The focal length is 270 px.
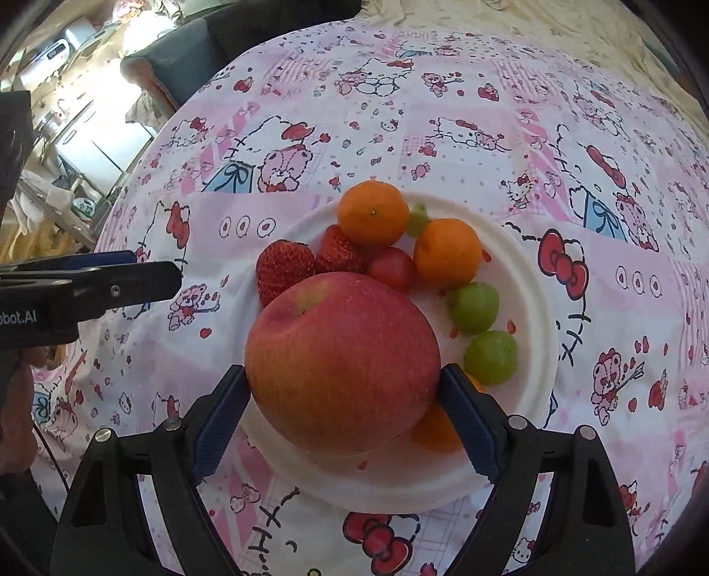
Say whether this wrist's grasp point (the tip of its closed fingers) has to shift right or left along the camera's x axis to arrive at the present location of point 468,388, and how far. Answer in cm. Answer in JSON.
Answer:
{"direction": "right", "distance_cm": 4.5}

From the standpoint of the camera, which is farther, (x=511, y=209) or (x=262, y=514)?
(x=511, y=209)

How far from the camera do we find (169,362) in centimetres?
17.1

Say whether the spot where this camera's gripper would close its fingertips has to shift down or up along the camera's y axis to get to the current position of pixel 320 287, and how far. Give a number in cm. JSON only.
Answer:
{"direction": "up", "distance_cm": 3.9}

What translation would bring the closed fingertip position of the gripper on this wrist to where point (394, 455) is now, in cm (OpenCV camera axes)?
(2.7, 5.4, 0.3)

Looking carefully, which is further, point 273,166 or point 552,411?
point 273,166

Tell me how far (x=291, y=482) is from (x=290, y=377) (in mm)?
79

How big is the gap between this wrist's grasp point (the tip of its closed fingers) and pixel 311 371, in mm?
45

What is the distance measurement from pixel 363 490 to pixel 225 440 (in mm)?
82

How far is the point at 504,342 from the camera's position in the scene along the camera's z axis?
12.4 centimetres

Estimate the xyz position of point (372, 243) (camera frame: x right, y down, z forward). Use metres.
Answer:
(0.018, -0.031, 0.161)

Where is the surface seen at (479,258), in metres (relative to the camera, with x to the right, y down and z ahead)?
(0.078, -0.020, 0.142)

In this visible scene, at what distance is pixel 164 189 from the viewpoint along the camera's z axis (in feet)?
0.778

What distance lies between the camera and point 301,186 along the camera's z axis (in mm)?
203

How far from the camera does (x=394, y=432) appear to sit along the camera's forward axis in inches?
3.69

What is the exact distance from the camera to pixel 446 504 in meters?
0.099

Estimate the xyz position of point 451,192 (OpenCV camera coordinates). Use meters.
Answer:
(0.079, -0.074, 0.178)

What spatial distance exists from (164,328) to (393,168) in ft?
0.730

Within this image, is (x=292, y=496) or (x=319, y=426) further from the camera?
(x=292, y=496)

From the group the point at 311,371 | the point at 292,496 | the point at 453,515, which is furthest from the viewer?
the point at 292,496

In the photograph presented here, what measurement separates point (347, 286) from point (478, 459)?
78 mm

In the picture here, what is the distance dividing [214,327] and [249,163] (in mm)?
149

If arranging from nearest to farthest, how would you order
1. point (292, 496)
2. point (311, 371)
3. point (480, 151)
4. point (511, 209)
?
point (311, 371)
point (292, 496)
point (511, 209)
point (480, 151)

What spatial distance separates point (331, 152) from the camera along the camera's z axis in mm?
219

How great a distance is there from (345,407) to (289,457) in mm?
75

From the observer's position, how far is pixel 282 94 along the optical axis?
0.922 feet

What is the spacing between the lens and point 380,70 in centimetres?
27.7
